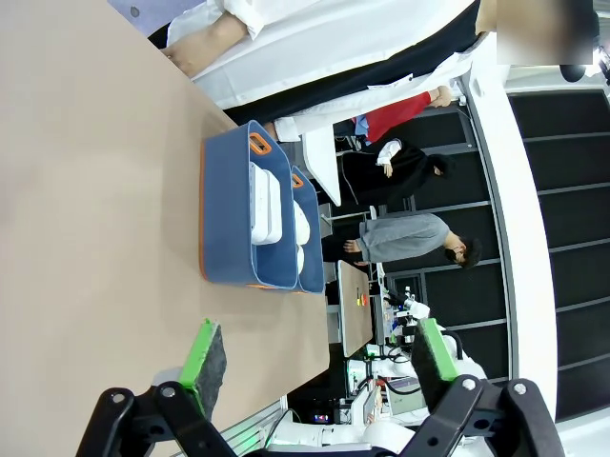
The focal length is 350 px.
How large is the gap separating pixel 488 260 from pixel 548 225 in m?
1.031

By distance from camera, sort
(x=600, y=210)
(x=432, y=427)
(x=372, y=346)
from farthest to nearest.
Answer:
(x=600, y=210) > (x=372, y=346) > (x=432, y=427)

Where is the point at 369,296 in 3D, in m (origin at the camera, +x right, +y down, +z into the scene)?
(0.610, 0.591, 3.177)

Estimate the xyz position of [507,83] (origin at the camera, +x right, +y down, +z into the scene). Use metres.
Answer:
(3.173, -2.353, 4.390)

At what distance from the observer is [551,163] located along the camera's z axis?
4.038m

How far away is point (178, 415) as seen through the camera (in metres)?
0.083

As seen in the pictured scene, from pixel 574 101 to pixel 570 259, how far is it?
2.532 m

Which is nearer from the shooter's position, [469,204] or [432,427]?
[432,427]

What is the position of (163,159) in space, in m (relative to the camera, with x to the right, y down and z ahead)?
(-0.204, -0.107, 0.464)

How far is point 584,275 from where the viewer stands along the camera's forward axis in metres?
3.660

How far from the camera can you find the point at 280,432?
946 millimetres

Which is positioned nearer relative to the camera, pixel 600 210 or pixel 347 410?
pixel 347 410

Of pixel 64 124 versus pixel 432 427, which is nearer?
pixel 432 427

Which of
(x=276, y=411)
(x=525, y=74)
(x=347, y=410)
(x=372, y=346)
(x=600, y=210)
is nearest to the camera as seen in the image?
(x=276, y=411)

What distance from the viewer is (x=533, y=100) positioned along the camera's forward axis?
167.06 inches

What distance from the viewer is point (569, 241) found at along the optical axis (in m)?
3.810

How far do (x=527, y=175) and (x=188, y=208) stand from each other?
5.017 metres

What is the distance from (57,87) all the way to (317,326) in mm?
972

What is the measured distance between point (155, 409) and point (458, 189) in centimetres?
521.0

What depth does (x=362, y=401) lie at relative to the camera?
2193 mm

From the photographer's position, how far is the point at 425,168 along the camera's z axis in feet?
9.537

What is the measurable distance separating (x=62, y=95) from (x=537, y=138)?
18.067 feet

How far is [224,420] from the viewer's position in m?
0.497
